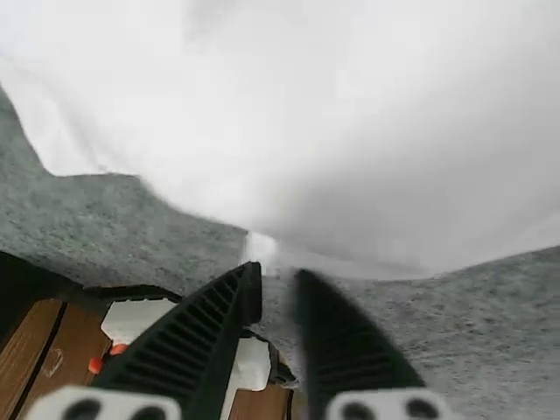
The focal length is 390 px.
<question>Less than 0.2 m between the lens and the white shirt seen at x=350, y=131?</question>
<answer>yes</answer>
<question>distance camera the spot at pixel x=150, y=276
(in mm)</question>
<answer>198 mm.</answer>
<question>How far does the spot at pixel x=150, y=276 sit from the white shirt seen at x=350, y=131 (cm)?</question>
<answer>About 14.1 cm.</answer>
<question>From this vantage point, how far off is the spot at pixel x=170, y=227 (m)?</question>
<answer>It's roughly 0.157 m from the lens.</answer>
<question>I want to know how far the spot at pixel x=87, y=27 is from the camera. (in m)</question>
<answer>The spot at pixel x=87, y=27 sits about 0.093 m away.</answer>
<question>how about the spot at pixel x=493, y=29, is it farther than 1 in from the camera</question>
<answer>yes</answer>
